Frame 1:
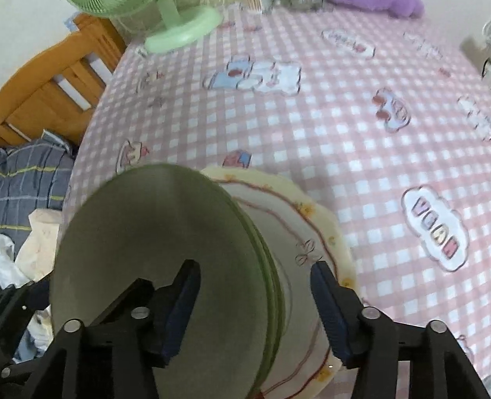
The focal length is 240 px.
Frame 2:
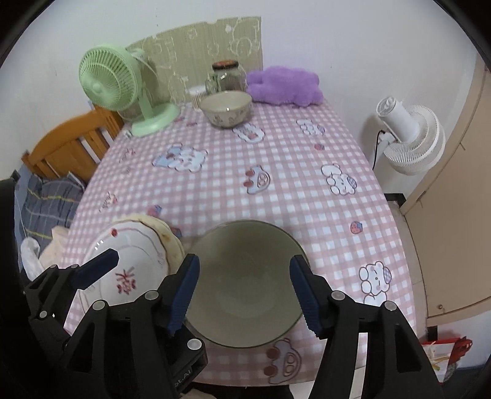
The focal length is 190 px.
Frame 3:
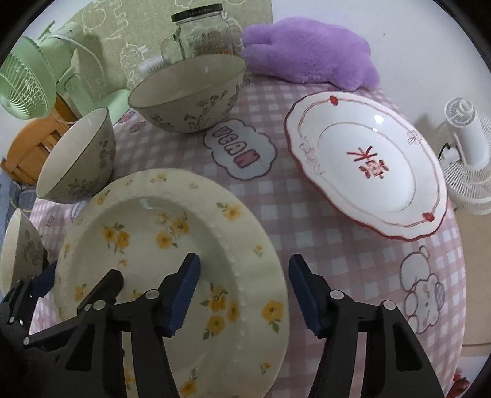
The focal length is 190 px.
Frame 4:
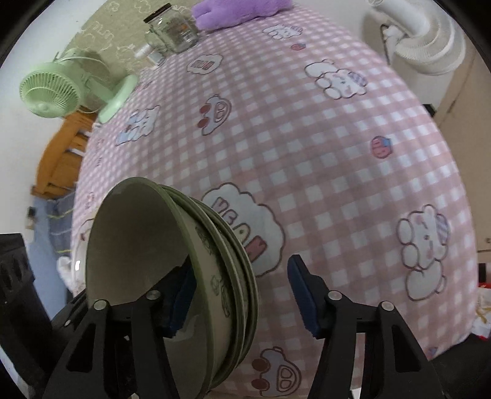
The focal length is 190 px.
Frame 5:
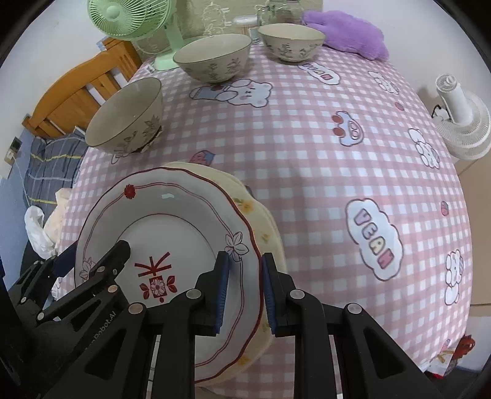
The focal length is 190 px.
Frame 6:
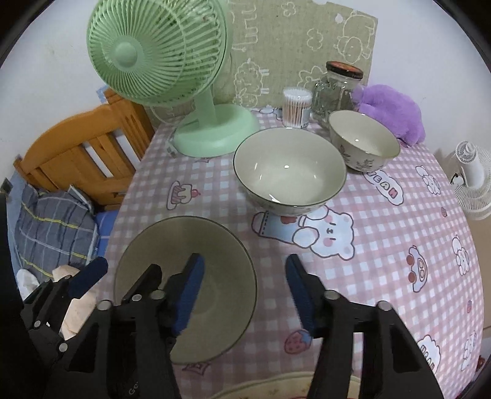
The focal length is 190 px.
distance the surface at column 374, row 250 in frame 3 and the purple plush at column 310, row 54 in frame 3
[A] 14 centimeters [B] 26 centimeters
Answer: [B] 26 centimeters
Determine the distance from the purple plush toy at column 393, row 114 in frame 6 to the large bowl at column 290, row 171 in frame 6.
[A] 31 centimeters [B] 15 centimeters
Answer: [A] 31 centimeters
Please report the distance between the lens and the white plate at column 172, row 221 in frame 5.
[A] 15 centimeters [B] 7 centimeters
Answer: [A] 15 centimeters
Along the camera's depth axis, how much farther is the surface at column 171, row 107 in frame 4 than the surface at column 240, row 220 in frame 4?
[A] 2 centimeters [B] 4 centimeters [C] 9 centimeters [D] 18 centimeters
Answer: [C] 9 centimeters
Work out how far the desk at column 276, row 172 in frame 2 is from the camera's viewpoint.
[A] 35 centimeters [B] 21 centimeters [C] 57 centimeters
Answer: [A] 35 centimeters
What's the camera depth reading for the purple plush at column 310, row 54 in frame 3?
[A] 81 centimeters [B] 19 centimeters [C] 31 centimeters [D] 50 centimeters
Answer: [B] 19 centimeters
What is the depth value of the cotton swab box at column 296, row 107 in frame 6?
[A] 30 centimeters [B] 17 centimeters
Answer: [A] 30 centimeters
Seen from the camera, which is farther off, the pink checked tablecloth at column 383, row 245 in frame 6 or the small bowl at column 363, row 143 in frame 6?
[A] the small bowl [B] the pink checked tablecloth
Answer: [A] the small bowl
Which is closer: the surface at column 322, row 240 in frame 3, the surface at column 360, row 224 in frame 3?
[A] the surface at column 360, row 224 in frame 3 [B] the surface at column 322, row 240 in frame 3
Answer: [A] the surface at column 360, row 224 in frame 3
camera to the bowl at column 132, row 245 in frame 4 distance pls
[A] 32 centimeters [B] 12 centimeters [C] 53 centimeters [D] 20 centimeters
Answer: [B] 12 centimeters
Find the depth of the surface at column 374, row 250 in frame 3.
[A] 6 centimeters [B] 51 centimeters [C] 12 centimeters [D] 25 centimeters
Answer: [C] 12 centimeters
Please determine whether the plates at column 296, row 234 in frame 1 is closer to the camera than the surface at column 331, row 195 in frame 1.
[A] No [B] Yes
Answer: [B] Yes
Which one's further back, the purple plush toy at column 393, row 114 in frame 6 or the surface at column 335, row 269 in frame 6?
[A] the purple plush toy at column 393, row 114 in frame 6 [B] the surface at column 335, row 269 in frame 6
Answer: [A] the purple plush toy at column 393, row 114 in frame 6
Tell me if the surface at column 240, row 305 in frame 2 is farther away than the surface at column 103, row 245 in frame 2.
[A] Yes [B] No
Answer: [B] No
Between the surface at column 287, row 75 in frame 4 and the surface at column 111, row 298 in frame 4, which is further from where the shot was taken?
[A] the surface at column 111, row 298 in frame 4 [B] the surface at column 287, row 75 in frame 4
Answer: [B] the surface at column 287, row 75 in frame 4
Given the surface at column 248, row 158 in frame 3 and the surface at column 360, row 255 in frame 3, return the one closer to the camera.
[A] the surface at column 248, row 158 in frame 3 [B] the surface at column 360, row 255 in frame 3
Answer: [B] the surface at column 360, row 255 in frame 3
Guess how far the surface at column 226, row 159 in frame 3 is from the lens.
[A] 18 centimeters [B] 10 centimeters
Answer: [A] 18 centimeters
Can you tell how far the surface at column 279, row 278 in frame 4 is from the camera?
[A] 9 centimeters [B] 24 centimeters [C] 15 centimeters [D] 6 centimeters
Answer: [C] 15 centimeters
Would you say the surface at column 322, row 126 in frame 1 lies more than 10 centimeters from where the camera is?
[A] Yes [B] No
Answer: [A] Yes
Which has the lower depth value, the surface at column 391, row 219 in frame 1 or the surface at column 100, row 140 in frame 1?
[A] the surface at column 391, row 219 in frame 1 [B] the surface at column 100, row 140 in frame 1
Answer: [A] the surface at column 391, row 219 in frame 1
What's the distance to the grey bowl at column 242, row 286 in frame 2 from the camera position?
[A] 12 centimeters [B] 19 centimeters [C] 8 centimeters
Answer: [B] 19 centimeters
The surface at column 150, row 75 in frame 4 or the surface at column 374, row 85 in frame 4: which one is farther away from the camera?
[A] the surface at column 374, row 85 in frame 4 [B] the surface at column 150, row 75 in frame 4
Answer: [B] the surface at column 150, row 75 in frame 4
